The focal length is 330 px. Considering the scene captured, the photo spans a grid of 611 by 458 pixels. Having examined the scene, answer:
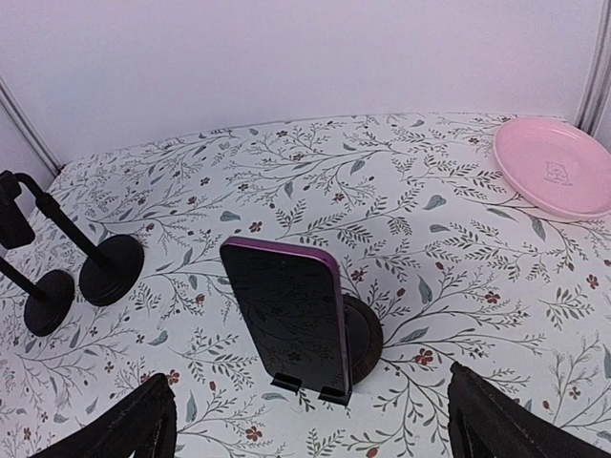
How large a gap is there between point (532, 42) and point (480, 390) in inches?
19.68

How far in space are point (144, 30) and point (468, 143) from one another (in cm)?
53.8

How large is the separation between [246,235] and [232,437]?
9.03 inches

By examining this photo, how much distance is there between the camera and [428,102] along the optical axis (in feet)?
1.527

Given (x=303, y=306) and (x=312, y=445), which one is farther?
(x=312, y=445)

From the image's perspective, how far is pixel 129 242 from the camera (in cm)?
40.5

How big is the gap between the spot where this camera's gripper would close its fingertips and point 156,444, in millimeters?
53

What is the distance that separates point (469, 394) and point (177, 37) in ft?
1.840

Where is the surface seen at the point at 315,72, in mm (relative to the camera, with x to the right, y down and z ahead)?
(14, -237, 461)

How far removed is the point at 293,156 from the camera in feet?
1.531

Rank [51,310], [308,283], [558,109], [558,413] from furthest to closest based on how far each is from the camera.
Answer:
[558,109] → [51,310] → [558,413] → [308,283]

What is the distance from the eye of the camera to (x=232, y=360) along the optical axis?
0.289 meters

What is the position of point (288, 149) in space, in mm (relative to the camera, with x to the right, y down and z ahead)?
(-27, -118, 482)

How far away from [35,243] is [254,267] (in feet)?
1.973

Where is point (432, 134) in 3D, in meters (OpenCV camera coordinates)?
(0.186, -0.137, 0.441)

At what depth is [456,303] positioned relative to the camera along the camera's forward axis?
279 mm

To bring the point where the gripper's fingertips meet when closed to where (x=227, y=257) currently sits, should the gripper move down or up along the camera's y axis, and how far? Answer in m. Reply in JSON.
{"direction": "up", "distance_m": 0.035}

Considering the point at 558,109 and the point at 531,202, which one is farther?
the point at 558,109

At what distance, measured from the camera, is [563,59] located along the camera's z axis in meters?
0.342

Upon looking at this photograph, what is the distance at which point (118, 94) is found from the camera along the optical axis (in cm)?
52.4

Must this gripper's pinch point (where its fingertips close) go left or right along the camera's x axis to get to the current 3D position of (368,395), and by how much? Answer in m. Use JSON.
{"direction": "right", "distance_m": 0.051}

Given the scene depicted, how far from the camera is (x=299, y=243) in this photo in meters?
0.364

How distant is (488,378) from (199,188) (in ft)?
1.441

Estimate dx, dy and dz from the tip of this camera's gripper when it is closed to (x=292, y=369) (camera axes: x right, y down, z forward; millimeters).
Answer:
(-12, 57, 141)

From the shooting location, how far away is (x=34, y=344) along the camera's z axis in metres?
0.339

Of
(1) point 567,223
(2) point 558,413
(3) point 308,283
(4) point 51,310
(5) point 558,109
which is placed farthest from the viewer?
(5) point 558,109

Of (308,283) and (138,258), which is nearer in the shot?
(308,283)
